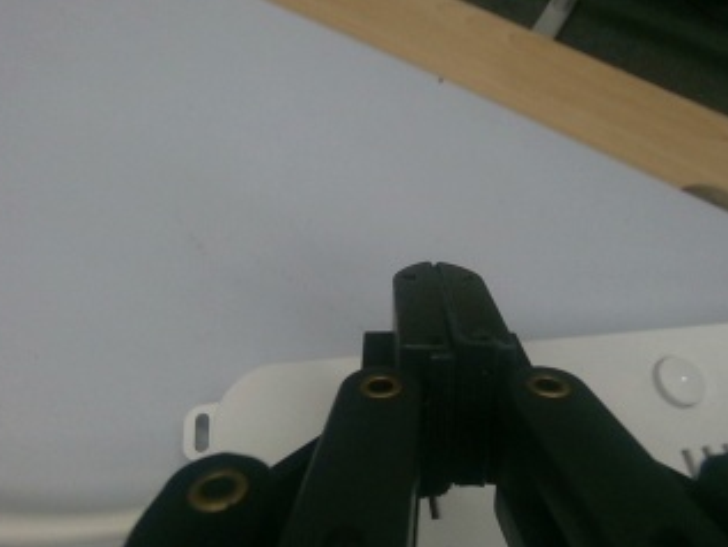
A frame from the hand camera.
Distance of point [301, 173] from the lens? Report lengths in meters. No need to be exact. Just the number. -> 0.21
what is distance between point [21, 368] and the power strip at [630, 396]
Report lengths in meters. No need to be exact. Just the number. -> 0.19
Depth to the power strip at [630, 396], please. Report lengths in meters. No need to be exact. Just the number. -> 0.14
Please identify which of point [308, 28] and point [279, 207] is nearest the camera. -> point [279, 207]
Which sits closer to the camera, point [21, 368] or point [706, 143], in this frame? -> point [21, 368]
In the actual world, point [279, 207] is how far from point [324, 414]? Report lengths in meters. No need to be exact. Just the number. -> 0.10
